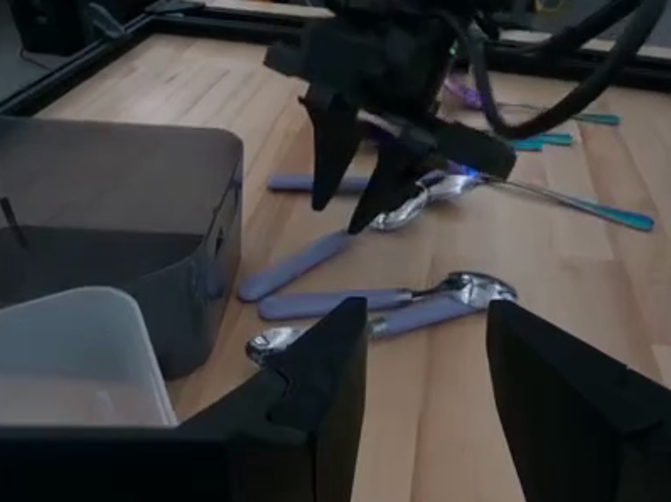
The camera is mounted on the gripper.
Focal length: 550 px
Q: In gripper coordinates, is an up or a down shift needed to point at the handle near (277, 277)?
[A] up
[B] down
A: B
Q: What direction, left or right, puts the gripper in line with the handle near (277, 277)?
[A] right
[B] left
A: B
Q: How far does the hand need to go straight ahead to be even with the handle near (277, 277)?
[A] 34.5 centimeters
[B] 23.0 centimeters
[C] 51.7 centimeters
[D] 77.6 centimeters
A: B
